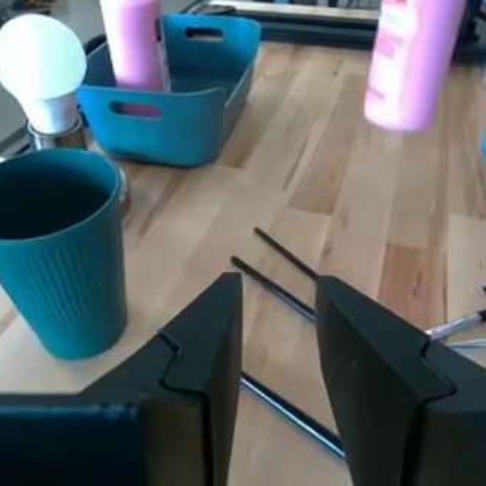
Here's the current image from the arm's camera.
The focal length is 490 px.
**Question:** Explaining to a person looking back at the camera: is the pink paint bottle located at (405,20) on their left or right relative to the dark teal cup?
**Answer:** left

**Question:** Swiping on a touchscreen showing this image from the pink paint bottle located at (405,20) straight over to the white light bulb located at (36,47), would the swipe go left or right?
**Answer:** left

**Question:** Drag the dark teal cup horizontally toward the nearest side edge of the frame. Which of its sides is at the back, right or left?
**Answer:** right

